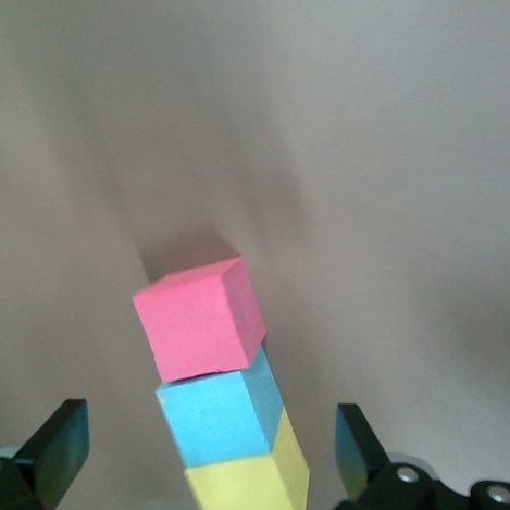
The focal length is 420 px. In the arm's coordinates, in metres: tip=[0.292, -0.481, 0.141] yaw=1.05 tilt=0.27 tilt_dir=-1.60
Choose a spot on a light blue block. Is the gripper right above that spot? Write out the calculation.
Light blue block: at (222, 415)
Going straight down, the gripper lands at: (273, 308)
Error right in the picture ~ -0.024 m
Error up in the picture ~ -0.054 m
Picture right, in the arm's axes = (cos(yaw), sin(yaw)) = (cos(1.05), sin(1.05)) = (0.498, 0.867)
Picture up, in the arm's axes = (-sin(yaw), cos(yaw)) = (-0.867, 0.498)
Move = error right * picture right + error up * picture up = -0.024 * (0.498, 0.867) + (-0.054) * (-0.867, 0.498) = (0.035, -0.048) m
Target = tip + move = (0.292, -0.481) + (0.035, -0.048) = (0.327, -0.529) m
Length of the move = sqrt(0.035**2 + (-0.048)**2) = 0.059 m
Lined up (within 0.02 m)? 0.059 >= 0.02, so no
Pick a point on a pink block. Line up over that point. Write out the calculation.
Pink block: at (200, 318)
Going straight down, the gripper lands at: (273, 308)
Error right in the picture ~ -0.035 m
Error up in the picture ~ 0.011 m, after correcting for the viewing angle (in raw pixels, the point is below the landing spot)
Picture right, in the arm's axes = (cos(yaw), sin(yaw)) = (cos(1.05), sin(1.05)) = (0.498, 0.867)
Picture up, in the arm's axes = (-sin(yaw), cos(yaw)) = (-0.867, 0.498)
Move = error right * picture right + error up * picture up = -0.035 * (0.498, 0.867) + 0.011 * (-0.867, 0.498) = (-0.027, -0.025) m
Target = tip + move = (0.292, -0.481) + (-0.027, -0.025) = (0.265, -0.506) m
Length of the move = sqrt((-0.027)**2 + (-0.025)**2) = 0.037 m
Already lined up (within 0.02 m)? 0.037 >= 0.02, so no
